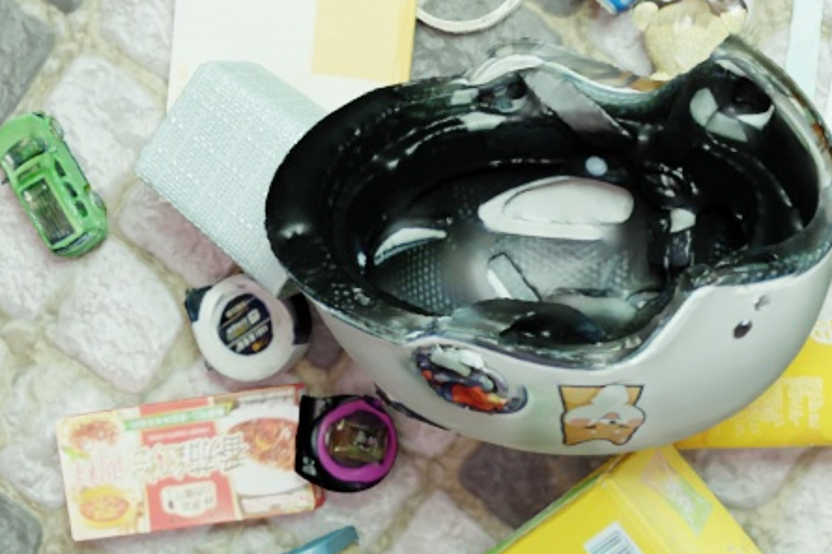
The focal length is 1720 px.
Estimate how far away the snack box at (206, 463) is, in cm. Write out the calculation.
Endpoints: (62, 481), (296, 449)
Actual span ~ 14.0 cm
Span in the image = sqrt((296 - 62)**2 + (481 - 449)**2) = 236 px
Depth = focal length * actual span / span in the image = 1720 * 14.0 / 236 = 102.0 cm
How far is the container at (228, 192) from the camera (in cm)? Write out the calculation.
Endpoints: (137, 172), (289, 274)
Actual span ~ 10.2 cm
Span in the image = sqrt((289 - 137)**2 + (274 - 172)**2) = 183 px
Depth = focal length * actual span / span in the image = 1720 * 10.2 / 183 = 95.9 cm
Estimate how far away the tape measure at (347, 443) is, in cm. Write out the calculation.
Endpoints: (295, 444), (399, 444)
Actual span ~ 5.9 cm
Span in the image = 399 - 295 = 104 px
Depth = focal length * actual span / span in the image = 1720 * 5.9 / 104 = 97.6 cm
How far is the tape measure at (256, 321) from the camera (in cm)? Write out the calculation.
Endpoints: (186, 317), (312, 317)
Actual span ~ 7.3 cm
Span in the image = 312 - 186 = 126 px
Depth = focal length * actual span / span in the image = 1720 * 7.3 / 126 = 99.7 cm
